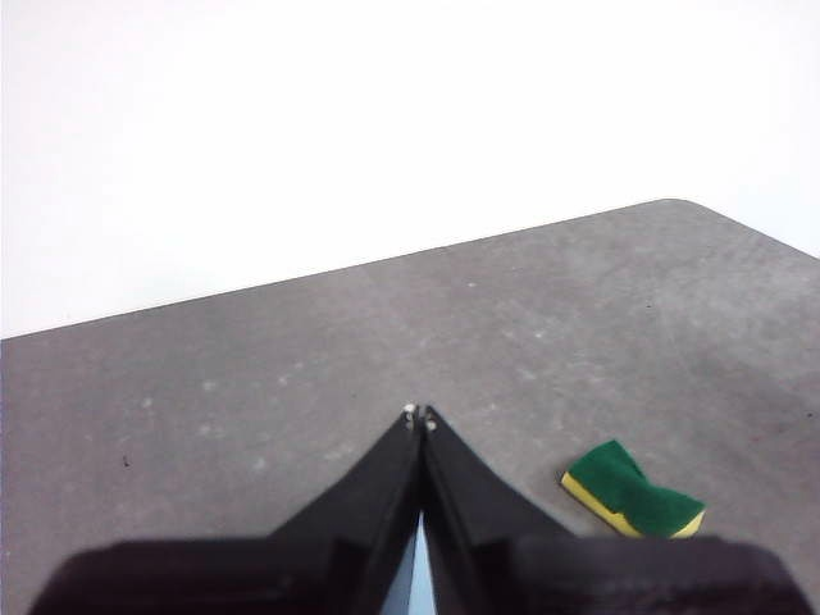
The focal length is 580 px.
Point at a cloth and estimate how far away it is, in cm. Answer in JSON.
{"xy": [634, 490], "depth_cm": 50.6}
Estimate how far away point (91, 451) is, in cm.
57.6
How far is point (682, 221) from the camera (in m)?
1.072
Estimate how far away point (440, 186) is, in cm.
90.5
